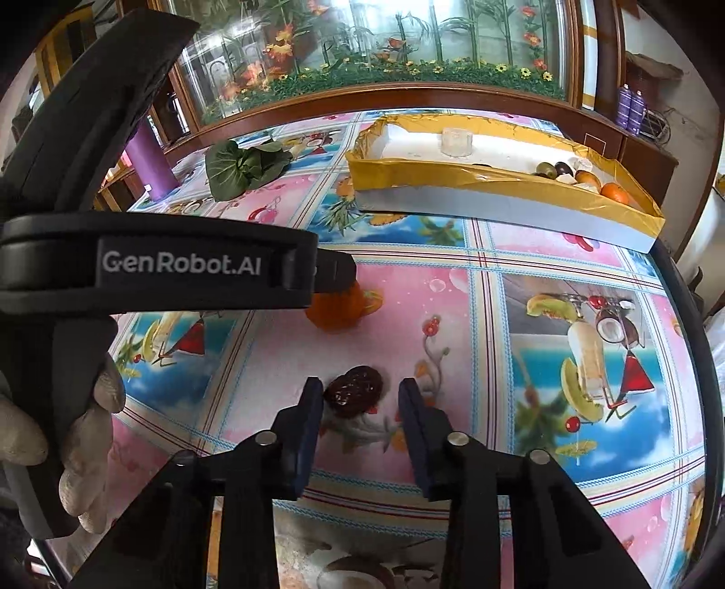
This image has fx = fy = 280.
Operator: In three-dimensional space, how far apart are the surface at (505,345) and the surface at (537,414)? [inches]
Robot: About 1.6 in.
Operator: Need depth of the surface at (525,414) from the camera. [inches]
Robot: Around 4.3 in.
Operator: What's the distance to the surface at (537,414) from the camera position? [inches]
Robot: Maybe 4.2 in.
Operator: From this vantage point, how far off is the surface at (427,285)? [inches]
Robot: It's roughly 6.5 in from the lens.
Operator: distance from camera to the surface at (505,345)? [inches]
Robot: Looks like 5.2 in.
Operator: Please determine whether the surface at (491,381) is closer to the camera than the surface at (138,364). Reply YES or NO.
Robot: YES.
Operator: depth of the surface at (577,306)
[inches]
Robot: Approximately 5.4 in.
